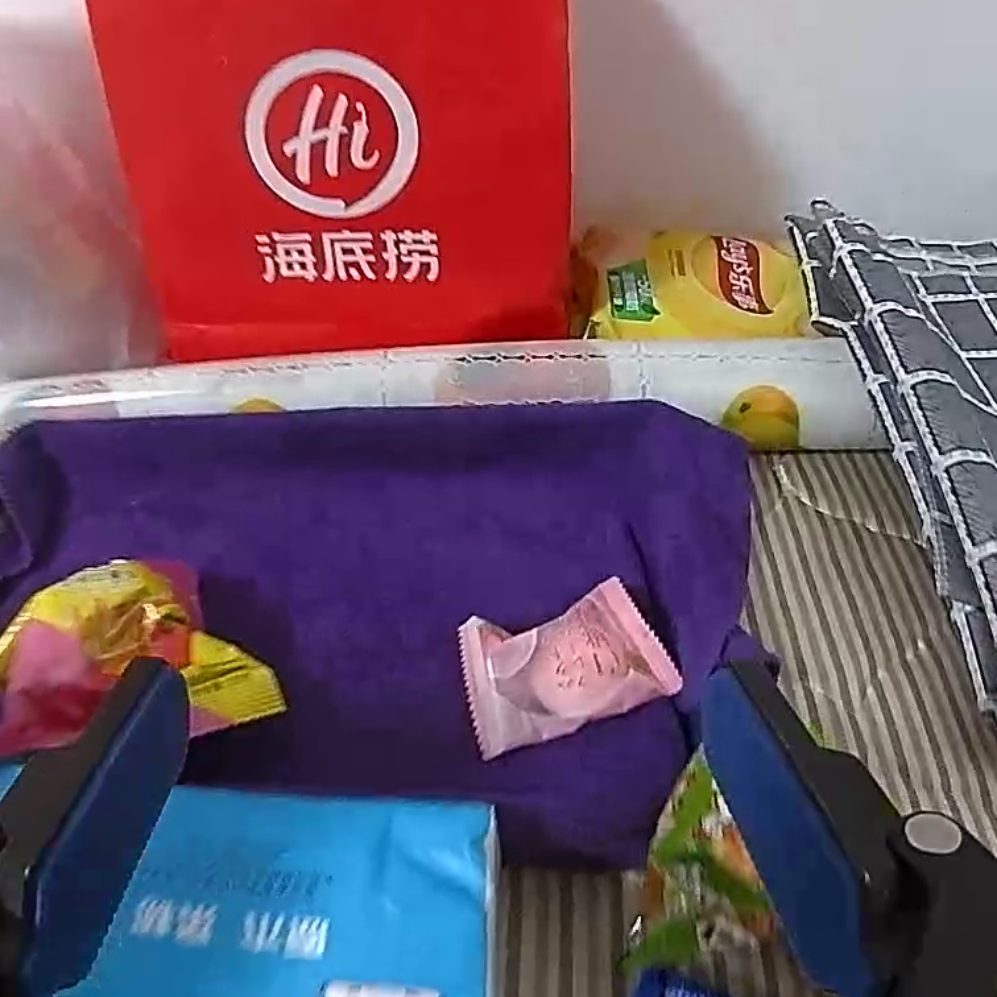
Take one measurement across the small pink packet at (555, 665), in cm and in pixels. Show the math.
Real span ≈ 7.0 cm
Edge pixels: (467, 693), (656, 634)
Apparent span = √((656 − 467)² + (693 − 634)²) = 198 px
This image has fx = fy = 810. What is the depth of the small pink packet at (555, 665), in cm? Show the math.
Depth = focal length × real span ÷ apparent span = 810 × 7.0 ÷ 198 = 28.6 cm
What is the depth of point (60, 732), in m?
0.227
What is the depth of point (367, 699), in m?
0.290
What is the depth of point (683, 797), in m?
0.191
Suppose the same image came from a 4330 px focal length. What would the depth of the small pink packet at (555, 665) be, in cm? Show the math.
Depth = focal length × real span ÷ apparent span = 4330 × 7.0 ÷ 198 = 153.1 cm
